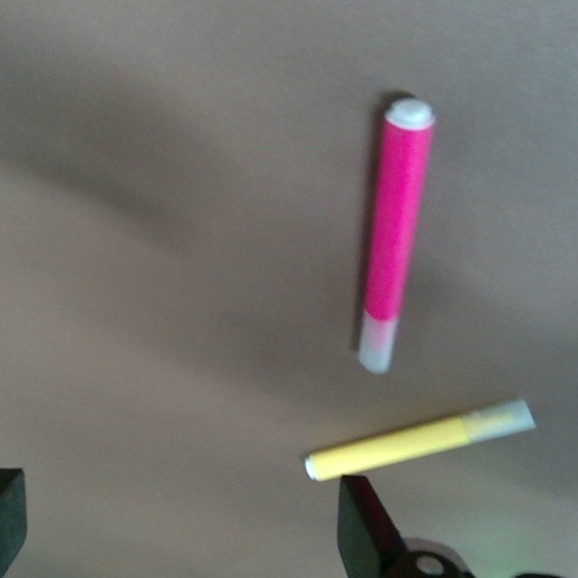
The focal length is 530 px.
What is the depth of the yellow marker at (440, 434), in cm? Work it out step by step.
Physical size ≈ 13.1 cm
Opposite edges: (306, 469), (529, 412)
Size in the image = √((529 - 306)² + (469 - 412)²) = 230 px
Depth = focal length · physical size / size in the image = 530 · 13.1 / 230 = 30.2 cm
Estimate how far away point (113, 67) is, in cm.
18.7
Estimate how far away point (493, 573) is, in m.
0.441
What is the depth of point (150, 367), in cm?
29.2
